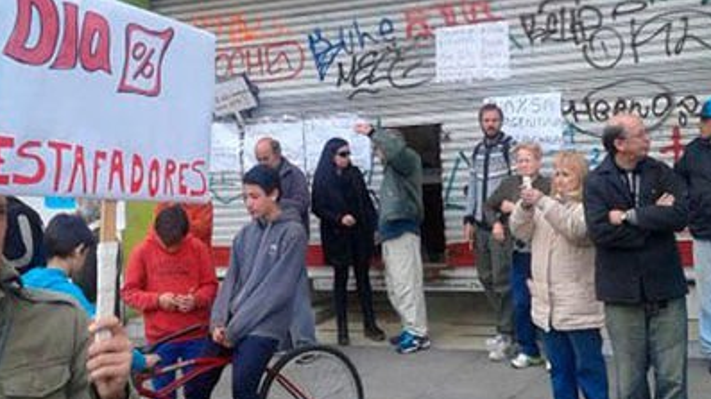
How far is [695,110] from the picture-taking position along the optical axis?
8464 millimetres

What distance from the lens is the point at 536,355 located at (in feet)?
26.4

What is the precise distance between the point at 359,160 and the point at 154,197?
284 inches

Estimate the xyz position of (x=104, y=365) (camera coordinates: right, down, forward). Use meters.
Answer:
(-0.56, 0.37, 2.27)

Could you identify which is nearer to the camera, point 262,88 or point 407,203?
point 407,203

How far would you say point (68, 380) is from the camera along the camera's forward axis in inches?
92.8

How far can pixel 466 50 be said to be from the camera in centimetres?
946

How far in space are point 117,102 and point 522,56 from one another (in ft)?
23.1

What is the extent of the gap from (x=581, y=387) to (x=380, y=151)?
324 centimetres

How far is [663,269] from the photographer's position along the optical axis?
534 centimetres

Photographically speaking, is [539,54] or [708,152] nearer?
[708,152]

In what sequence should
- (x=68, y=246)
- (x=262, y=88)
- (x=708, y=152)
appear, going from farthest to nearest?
(x=262, y=88), (x=708, y=152), (x=68, y=246)

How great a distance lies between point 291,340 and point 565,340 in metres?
1.72

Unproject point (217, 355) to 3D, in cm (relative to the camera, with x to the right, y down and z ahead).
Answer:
(-77, 87, 568)

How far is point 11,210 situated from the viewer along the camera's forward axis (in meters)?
5.38

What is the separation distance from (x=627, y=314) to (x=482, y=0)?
4.69 meters

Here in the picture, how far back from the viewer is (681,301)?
17.7 feet

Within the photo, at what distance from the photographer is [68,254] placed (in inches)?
176

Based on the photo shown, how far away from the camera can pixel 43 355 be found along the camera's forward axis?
2.33m

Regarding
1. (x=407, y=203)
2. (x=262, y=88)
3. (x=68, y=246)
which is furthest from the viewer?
(x=262, y=88)

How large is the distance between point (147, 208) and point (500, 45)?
4348mm

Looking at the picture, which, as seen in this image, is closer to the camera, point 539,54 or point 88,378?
point 88,378

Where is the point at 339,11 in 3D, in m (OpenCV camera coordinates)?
(-0.16, -1.90, 10.08)
